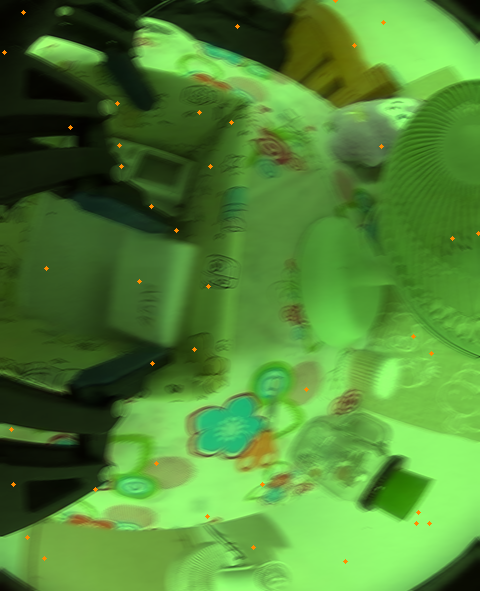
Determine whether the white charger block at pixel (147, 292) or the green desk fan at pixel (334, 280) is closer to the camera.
The white charger block is the nearer one.
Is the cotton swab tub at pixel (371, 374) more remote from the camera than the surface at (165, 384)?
Yes
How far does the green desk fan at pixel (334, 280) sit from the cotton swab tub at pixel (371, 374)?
I'd say 129 millimetres.
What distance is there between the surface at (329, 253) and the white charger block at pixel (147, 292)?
~224 millimetres
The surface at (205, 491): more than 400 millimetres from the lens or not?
No
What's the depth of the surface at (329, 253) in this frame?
The depth is 264 millimetres.
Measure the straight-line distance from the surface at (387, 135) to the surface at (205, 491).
My estimate is 524 millimetres.
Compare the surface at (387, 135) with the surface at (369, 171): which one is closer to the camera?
It looks like the surface at (387, 135) is nearer.
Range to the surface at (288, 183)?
Its depth is about 262 millimetres.
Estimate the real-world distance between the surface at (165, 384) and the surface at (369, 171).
Just about 467 millimetres.
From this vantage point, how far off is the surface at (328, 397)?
Looks like 291 millimetres.
